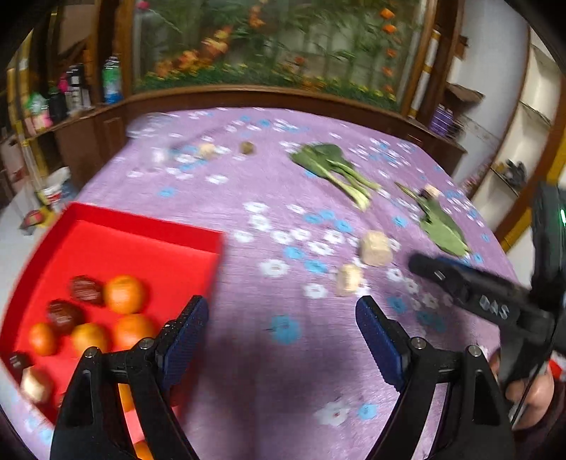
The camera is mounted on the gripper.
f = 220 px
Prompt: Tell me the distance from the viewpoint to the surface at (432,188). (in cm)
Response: 36.0 cm

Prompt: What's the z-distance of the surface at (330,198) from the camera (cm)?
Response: 30.4 cm

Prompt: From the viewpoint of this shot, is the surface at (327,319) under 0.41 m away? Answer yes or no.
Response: Yes

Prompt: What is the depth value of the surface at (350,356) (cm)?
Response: 16.4 cm

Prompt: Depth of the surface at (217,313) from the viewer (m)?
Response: 0.177 m

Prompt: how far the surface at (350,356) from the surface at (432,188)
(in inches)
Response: 14.8 in

